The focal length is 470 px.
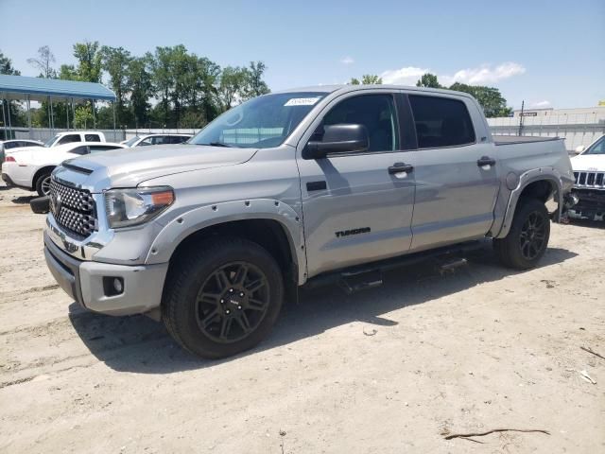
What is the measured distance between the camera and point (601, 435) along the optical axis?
258 centimetres

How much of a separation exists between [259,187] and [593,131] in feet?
65.9

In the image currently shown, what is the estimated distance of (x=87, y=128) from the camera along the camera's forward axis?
5584 cm

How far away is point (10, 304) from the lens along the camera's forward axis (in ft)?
14.4

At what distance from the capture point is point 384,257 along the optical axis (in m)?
4.19

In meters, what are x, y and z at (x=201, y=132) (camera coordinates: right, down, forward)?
(-0.97, -0.90, 4.52)

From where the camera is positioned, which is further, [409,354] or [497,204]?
[497,204]

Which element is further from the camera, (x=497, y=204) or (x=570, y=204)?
(x=570, y=204)

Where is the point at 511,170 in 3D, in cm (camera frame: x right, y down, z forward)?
(225, -60, 505)

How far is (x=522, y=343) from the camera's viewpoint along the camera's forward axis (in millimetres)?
3676

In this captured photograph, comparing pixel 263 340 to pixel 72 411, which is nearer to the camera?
pixel 72 411

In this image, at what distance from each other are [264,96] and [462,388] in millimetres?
3078

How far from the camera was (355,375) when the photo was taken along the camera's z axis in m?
3.18

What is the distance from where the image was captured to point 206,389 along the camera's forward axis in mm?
3010

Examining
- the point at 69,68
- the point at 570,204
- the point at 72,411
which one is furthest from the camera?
the point at 69,68

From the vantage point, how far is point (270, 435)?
2559 mm

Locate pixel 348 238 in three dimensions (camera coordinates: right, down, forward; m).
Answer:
(0.37, 0.10, 3.85)

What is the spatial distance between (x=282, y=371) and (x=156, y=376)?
2.78 ft

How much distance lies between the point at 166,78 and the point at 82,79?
75.2 feet

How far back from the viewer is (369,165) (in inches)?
154

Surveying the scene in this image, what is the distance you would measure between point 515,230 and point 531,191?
0.63 metres

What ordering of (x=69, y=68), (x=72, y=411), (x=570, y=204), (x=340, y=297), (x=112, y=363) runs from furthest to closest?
(x=69, y=68)
(x=570, y=204)
(x=340, y=297)
(x=112, y=363)
(x=72, y=411)

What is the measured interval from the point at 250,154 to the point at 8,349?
7.56 ft
